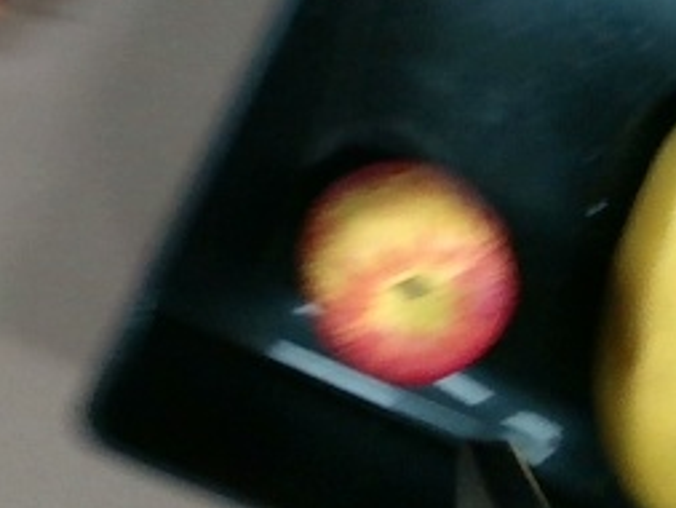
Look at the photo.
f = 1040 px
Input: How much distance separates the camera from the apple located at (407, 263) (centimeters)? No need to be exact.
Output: approx. 34 cm
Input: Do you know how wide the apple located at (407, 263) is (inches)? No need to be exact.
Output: approx. 3 in
